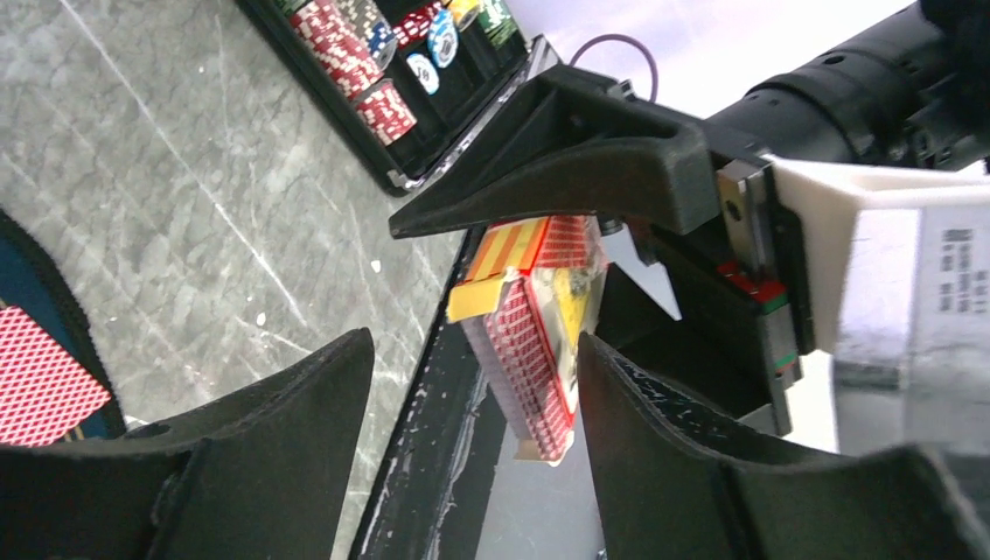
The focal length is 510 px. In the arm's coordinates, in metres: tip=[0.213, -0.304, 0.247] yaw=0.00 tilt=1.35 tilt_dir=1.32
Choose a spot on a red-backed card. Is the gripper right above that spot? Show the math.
Red-backed card: at (53, 393)
Spot straight below the gripper: (473, 342)
Offset right in the image: about -0.066 m
Offset up in the image: about -0.004 m
Image right, in the arm's axes = (cos(yaw), sin(yaw)) = (cos(0.00), sin(0.00)) = (1.000, 0.000)
Image up, in the arm's axes = (-sin(yaw), cos(yaw)) = (0.000, 1.000)
Move = offset right * image right + offset up * image up = -0.066 * (1.000, 0.000) + (-0.004) * (0.000, 1.000) = (-0.066, -0.004) m
New position = tip + move = (0.213, -0.304) + (-0.066, -0.004) = (0.147, -0.308) m
Distance to move = sqrt((-0.066)^2 + (-0.004)^2) = 0.066 m
Lined up (within 0.02 m)? 0.066 >= 0.02, so no
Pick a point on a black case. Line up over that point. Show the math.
Black case: at (401, 163)
Spot straight below the gripper: (473, 342)
Offset right in the image: about 0.114 m, ignoring height (the point only appears left of the landing spot because of the viewpoint)
Offset up in the image: about 0.208 m
Image right, in the arm's axes = (cos(yaw), sin(yaw)) = (cos(0.00), sin(0.00)) = (1.000, 0.000)
Image up, in the arm's axes = (-sin(yaw), cos(yaw)) = (0.000, 1.000)
Move = offset right * image right + offset up * image up = 0.114 * (1.000, 0.000) + 0.208 * (0.000, 1.000) = (0.114, 0.208) m
New position = tip + move = (0.213, -0.304) + (0.114, 0.208) = (0.327, -0.096) m
Distance to move = sqrt(0.114^2 + 0.208^2) = 0.237 m
Lined up to begin with (within 0.02 m)? 0.237 >= 0.02, so no
